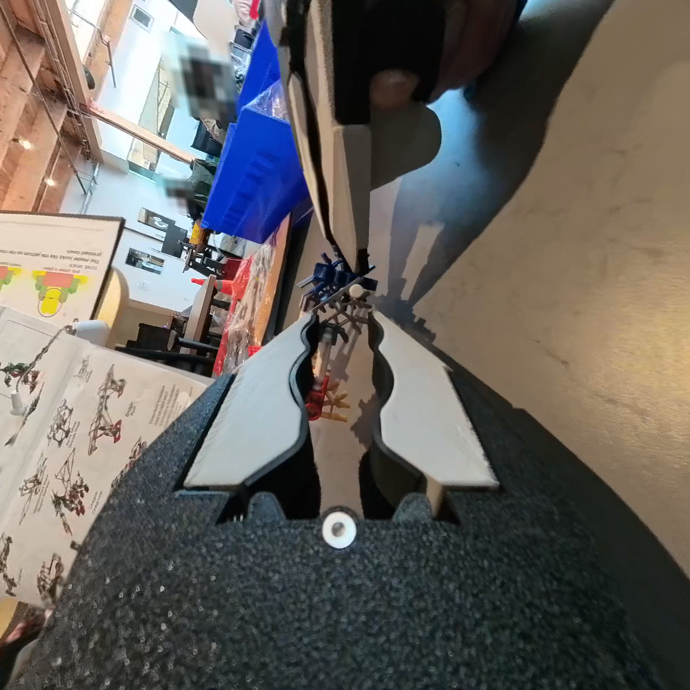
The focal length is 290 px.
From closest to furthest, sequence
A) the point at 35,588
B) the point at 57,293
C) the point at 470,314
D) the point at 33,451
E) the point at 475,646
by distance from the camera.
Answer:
1. the point at 475,646
2. the point at 470,314
3. the point at 35,588
4. the point at 33,451
5. the point at 57,293

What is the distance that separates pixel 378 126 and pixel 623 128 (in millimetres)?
90

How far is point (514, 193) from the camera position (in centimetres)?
13.2

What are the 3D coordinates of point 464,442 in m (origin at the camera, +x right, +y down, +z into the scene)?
(0.029, 0.024, 0.071)

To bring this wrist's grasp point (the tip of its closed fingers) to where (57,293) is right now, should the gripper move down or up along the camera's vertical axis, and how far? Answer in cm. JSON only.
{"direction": "up", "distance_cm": 3.5}

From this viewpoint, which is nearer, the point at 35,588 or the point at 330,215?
the point at 330,215

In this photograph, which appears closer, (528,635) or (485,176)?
(528,635)

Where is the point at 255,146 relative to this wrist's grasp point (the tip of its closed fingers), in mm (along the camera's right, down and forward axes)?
(-94, -192, 151)

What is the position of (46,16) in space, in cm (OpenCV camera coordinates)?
(-400.0, -440.5, 388.5)

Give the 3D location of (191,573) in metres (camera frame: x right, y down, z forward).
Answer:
(-0.024, 0.036, 0.046)

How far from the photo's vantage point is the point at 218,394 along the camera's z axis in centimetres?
8.5

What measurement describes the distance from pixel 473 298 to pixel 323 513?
6.28 inches

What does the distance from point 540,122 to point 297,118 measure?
4.69 inches

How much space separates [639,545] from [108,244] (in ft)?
1.303

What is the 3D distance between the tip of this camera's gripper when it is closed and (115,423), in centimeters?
17.4

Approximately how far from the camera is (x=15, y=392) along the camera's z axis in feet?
0.804

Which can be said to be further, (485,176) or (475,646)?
(485,176)

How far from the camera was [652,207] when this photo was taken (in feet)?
0.298

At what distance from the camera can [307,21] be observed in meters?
0.112

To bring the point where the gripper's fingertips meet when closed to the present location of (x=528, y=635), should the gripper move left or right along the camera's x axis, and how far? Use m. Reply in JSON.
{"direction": "right", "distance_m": 0.025}

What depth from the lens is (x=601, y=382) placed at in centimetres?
9.1

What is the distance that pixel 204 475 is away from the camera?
0.210ft

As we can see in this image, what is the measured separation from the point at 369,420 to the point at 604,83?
0.180 metres

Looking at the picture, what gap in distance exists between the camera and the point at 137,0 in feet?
16.330

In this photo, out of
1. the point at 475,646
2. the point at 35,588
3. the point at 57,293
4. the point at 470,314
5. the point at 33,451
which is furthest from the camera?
the point at 57,293

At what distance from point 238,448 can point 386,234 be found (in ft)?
0.601

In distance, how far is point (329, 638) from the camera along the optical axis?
0.040m
